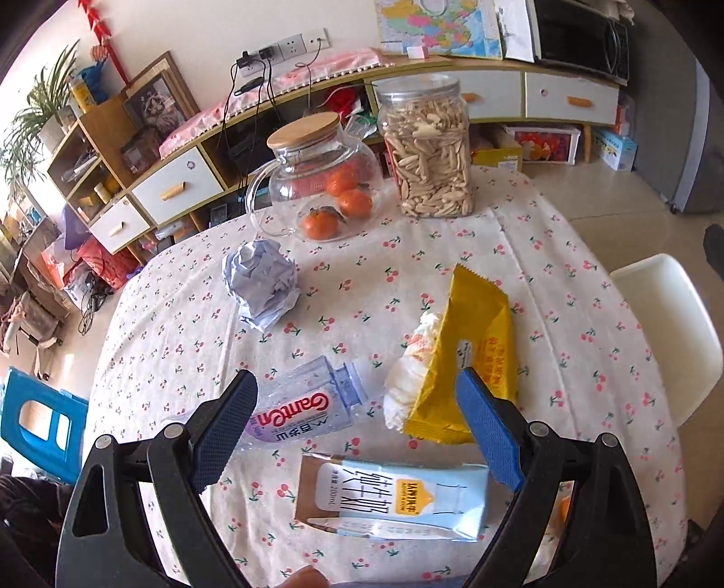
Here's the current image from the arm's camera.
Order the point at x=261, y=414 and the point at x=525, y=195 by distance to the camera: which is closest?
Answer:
the point at x=261, y=414
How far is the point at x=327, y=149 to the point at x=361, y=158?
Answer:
1.6 inches
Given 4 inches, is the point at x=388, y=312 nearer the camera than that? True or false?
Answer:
false
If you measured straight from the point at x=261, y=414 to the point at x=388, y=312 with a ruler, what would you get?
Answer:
5.5 inches
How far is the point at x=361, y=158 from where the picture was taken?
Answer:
11.0 inches
